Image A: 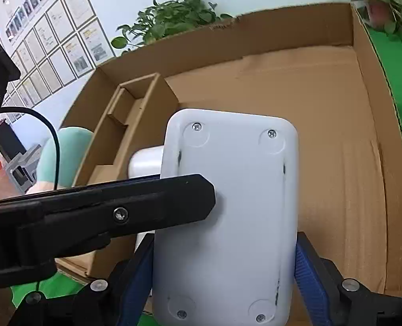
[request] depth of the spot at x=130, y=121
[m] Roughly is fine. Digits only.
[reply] 0.34
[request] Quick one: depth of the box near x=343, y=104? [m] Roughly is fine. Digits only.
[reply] 0.23
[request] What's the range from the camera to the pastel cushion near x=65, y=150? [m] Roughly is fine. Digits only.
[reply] 0.29
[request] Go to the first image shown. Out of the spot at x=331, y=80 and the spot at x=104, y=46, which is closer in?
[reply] spot at x=331, y=80
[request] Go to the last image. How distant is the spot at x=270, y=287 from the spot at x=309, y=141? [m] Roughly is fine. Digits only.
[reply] 0.18
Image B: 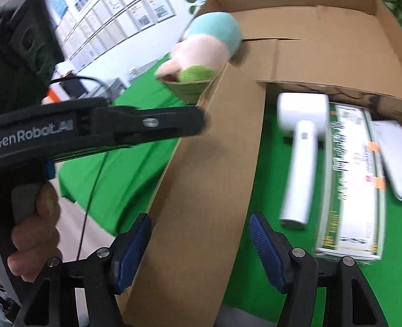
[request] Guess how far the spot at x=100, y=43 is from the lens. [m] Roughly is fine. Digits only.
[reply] 1.84
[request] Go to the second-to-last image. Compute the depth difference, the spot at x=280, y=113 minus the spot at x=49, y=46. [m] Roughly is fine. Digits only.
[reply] -1.26
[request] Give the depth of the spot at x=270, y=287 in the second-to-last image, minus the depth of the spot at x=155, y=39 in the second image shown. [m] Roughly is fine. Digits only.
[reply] -1.48
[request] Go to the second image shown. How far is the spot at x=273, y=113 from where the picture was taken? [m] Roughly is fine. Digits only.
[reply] 0.26
